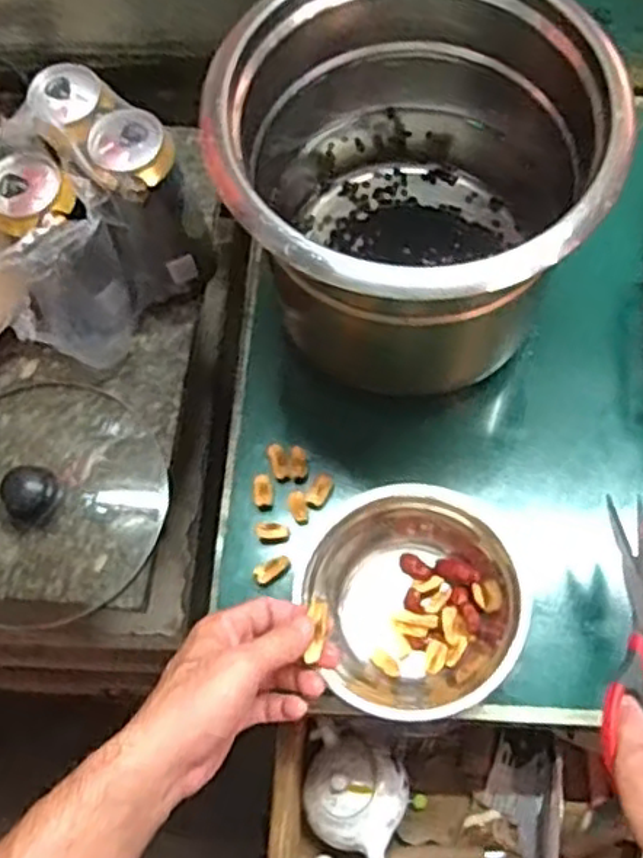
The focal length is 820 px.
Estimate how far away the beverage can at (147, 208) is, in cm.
66.0
